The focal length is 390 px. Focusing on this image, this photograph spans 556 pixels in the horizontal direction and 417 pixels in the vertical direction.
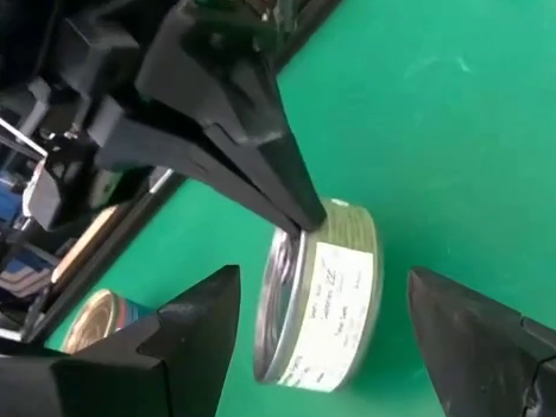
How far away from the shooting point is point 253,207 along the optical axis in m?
0.141

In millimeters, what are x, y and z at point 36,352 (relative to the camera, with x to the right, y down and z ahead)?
(-140, 84, 227)

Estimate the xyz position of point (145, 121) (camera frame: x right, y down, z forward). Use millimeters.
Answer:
(-46, -30, 135)

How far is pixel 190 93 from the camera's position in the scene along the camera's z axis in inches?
4.94

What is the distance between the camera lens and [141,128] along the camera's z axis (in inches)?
5.32

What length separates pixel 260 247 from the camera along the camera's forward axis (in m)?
0.275

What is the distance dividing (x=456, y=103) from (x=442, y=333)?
164 mm

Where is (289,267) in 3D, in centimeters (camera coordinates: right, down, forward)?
(0.5, 2.3, 14.9)

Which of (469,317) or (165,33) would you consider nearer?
(469,317)

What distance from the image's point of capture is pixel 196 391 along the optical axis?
0.227ft

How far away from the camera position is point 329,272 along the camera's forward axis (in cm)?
13.3

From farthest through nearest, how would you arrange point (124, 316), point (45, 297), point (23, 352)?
point (45, 297), point (124, 316), point (23, 352)

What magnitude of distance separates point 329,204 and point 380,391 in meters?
0.086

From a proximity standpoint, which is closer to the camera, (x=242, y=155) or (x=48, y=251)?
(x=242, y=155)

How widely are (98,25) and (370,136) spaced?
171 millimetres

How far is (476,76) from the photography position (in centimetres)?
20.8

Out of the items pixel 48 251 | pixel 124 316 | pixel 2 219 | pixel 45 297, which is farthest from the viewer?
pixel 48 251

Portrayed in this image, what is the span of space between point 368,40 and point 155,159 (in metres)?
0.229

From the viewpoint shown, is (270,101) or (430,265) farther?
(430,265)

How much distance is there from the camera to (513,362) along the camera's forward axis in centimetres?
6.1

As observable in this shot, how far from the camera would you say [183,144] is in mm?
138

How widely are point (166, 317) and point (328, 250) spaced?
75 millimetres

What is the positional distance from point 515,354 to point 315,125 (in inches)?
10.11
